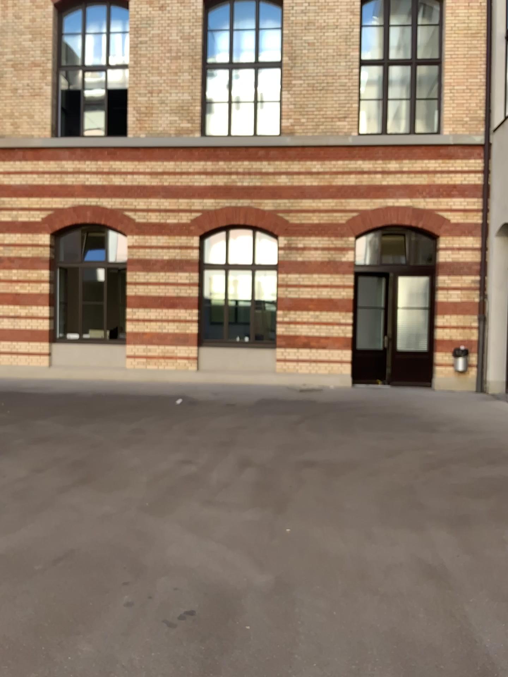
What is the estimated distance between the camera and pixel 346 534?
373cm

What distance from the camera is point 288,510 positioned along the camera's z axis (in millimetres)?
4203

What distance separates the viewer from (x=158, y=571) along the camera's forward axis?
10.4ft

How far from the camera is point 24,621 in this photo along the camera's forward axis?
8.56 feet

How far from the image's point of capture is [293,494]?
180 inches

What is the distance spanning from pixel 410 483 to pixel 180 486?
194cm

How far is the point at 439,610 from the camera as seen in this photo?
275cm

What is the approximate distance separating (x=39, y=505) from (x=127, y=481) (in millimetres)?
781

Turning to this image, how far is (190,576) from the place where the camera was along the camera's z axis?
122 inches

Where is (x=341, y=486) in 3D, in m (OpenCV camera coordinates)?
(0.72, 1.26, 4.76)

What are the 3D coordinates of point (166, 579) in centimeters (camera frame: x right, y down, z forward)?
(-48, 131, 307)

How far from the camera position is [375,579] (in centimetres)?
308

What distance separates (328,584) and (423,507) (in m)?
1.51

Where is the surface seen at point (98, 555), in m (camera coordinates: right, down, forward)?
(-0.94, 1.31, 3.39)

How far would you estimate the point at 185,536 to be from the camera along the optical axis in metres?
3.68
